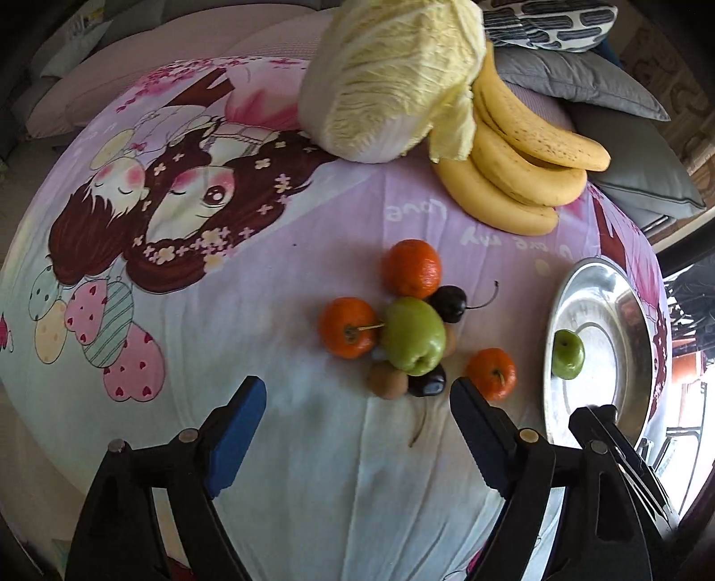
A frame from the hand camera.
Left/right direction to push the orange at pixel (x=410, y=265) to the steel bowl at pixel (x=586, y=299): right.
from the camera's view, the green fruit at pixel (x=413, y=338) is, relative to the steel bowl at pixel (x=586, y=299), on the left.
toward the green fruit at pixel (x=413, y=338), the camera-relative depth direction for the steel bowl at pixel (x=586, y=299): closer
